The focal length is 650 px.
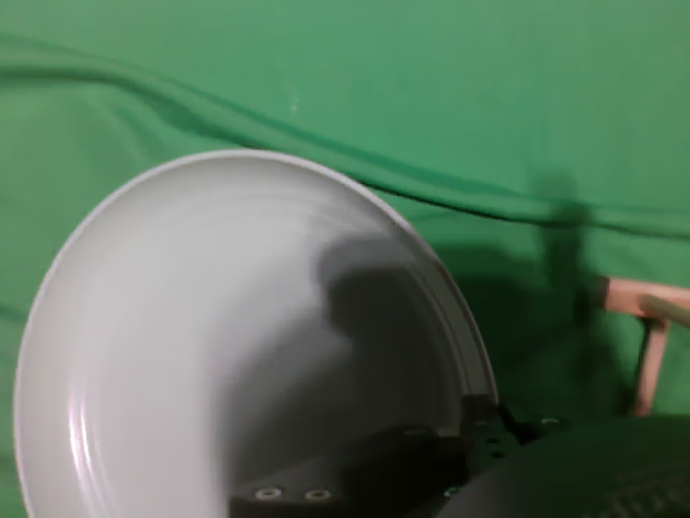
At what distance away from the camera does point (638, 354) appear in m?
0.38

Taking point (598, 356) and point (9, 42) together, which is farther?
point (598, 356)

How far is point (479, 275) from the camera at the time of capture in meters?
0.37

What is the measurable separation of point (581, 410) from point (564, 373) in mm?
26

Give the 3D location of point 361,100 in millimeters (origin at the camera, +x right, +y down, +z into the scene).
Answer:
(9, -86, 351)

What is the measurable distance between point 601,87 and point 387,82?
121mm

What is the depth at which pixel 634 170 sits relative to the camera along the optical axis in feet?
1.20

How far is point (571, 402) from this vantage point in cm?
38.3

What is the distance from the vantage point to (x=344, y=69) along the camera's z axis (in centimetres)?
34.9

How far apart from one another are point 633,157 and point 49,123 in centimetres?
31.6

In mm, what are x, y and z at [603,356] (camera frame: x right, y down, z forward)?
(154, 58, 380)

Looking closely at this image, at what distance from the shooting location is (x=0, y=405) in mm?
355

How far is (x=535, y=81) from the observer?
355 mm

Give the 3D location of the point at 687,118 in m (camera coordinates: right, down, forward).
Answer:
(0.196, -0.080, 0.363)

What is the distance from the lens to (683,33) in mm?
356

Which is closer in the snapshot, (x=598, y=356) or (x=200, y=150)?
(x=200, y=150)

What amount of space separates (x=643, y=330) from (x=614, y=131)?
11.9cm

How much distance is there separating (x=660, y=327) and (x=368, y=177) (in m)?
0.19

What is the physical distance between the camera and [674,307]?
1.076ft

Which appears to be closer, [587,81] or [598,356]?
[587,81]
